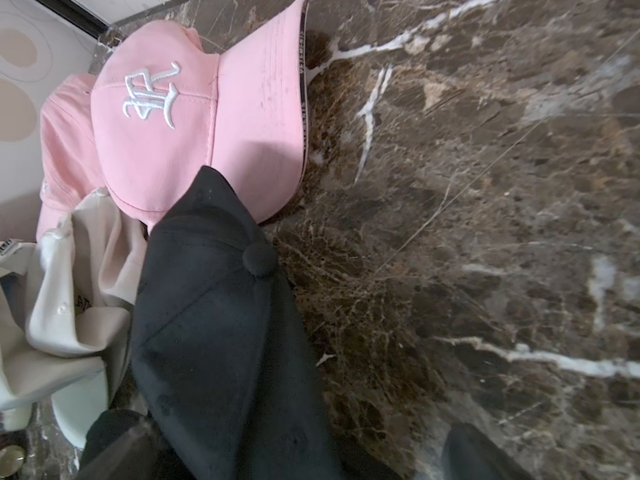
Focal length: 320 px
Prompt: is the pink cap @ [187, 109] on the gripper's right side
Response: No.

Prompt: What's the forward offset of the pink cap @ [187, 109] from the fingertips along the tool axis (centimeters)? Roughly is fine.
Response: 19 cm.

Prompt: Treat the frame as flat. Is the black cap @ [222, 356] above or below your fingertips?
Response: Above.

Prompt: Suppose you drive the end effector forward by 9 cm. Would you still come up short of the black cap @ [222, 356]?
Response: No.

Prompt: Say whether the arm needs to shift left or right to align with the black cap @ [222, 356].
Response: Left.

